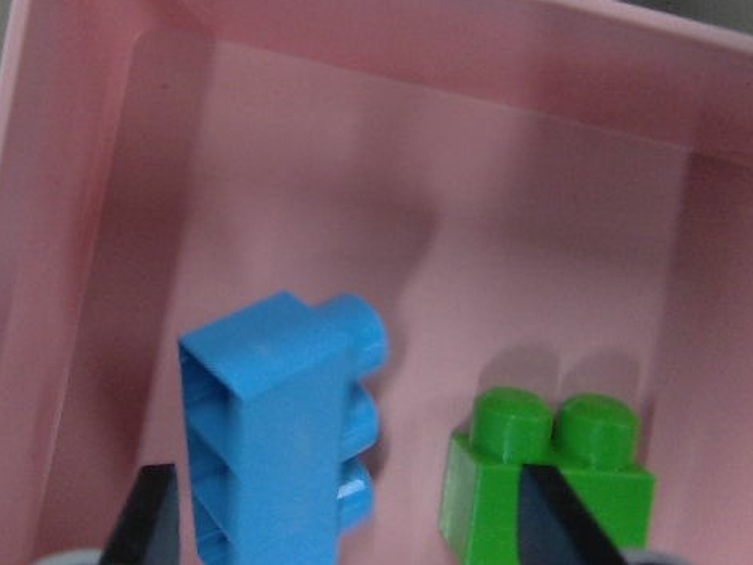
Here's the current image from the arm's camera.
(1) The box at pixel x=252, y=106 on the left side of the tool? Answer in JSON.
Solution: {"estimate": true}
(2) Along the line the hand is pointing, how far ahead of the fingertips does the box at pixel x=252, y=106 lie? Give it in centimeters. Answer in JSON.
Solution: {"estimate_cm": 11}
